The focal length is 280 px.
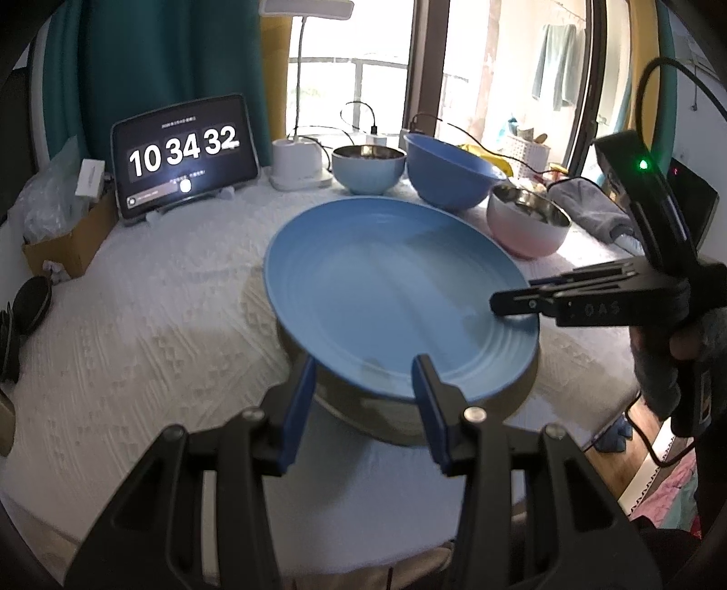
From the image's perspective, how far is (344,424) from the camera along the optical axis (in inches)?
6.28

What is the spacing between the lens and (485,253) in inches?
9.09

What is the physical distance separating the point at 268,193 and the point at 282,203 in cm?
5.0

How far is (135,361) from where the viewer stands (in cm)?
16.6

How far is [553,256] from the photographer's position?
336 millimetres

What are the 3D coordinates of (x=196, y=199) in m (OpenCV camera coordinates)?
(-0.274, -0.155, 0.384)

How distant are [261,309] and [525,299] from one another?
0.674 feet

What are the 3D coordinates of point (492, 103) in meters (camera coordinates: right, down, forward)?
(1.147, -1.665, 1.832)

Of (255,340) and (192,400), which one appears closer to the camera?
(192,400)

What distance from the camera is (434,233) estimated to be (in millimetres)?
251

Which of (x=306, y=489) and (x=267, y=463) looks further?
(x=306, y=489)

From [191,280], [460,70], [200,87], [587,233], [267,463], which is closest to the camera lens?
[267,463]

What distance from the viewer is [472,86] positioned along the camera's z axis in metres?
1.752

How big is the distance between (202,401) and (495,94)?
2742 millimetres

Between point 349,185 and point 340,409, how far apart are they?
0.342 metres

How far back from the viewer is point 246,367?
18.2cm

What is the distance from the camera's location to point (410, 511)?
11.9 cm

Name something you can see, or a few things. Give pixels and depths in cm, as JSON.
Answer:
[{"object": "blue plate", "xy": [390, 290], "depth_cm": 20.6}]
